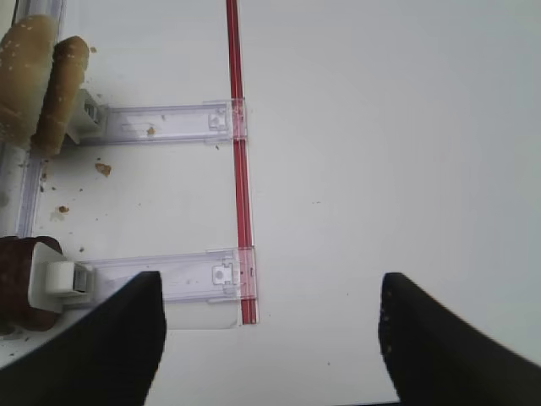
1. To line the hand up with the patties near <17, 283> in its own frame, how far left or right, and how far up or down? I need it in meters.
0.150m left; 0.067m down.
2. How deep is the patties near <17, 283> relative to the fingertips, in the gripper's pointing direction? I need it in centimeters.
11.0cm.
